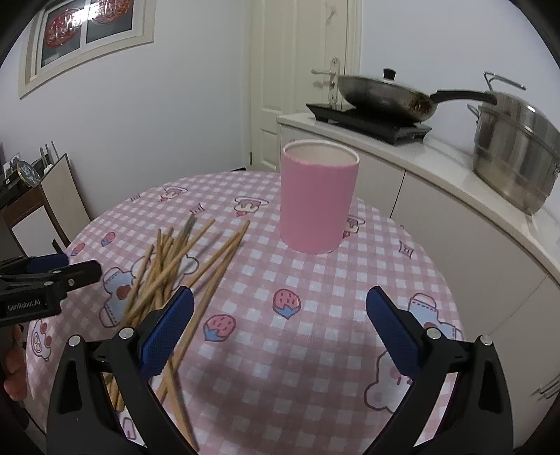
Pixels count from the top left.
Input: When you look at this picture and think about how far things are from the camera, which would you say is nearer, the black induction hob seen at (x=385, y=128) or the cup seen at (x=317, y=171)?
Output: cup
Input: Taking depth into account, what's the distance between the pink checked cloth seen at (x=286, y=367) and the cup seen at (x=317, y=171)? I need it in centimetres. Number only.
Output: 16.5
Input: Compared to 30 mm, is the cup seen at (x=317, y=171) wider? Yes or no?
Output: Yes.
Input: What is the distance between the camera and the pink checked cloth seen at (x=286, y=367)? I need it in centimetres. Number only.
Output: 14.6
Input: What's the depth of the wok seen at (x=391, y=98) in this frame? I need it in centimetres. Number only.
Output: 40.2
